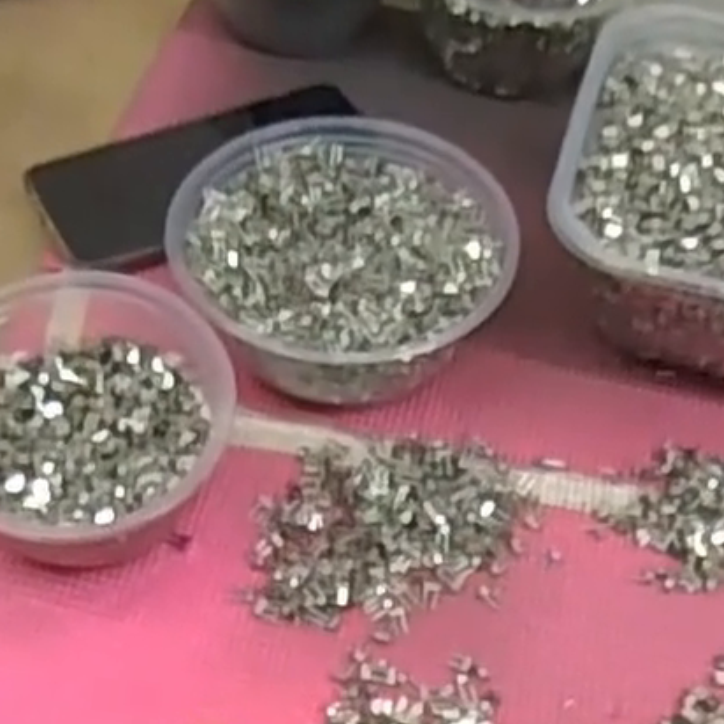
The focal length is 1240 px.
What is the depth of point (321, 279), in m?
0.487
